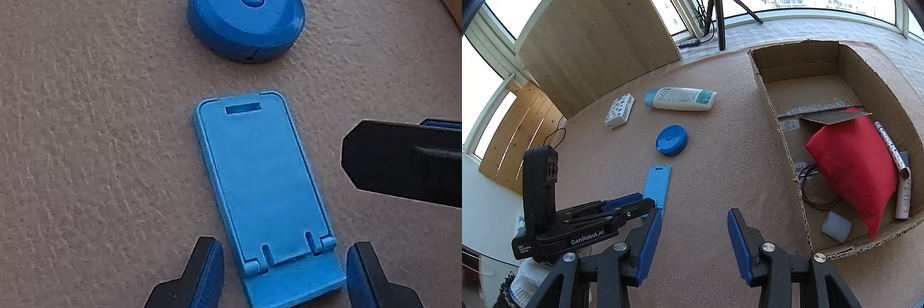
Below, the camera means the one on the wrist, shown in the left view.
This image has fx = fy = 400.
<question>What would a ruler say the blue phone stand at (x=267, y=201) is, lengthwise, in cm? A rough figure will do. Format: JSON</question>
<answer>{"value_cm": 8}</answer>
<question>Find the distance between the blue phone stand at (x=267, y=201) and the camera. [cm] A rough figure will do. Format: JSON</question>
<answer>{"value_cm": 14}</answer>
